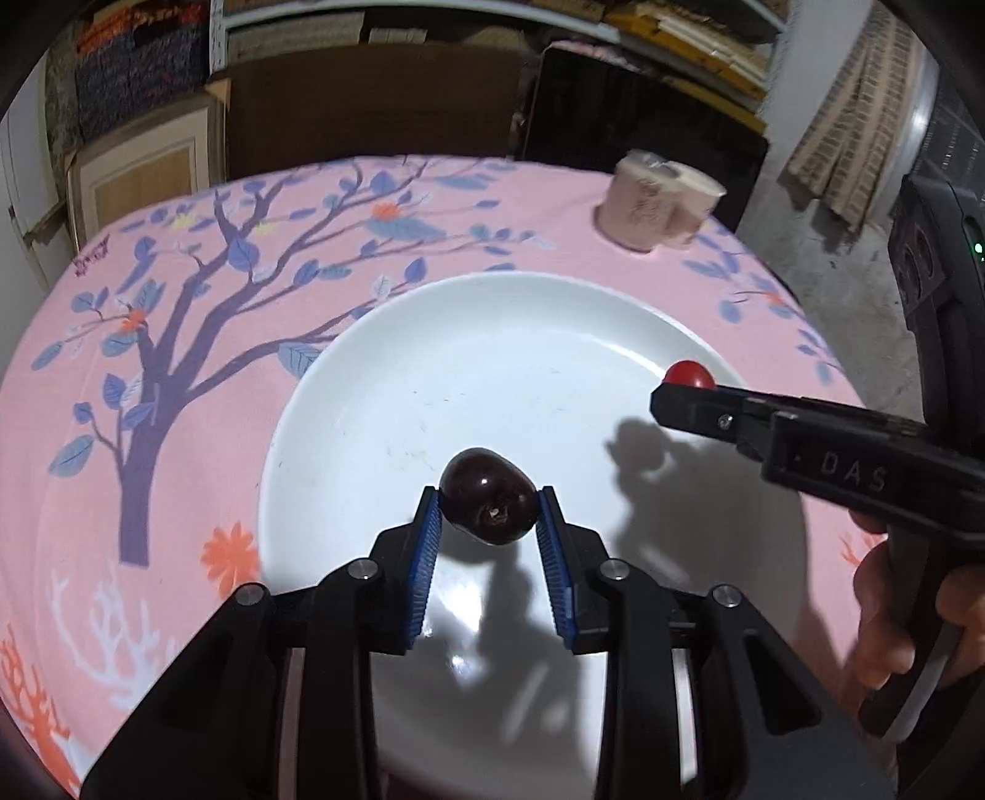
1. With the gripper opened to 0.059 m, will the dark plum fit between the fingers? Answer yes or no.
yes
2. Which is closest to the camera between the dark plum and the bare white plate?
Looks like the dark plum.
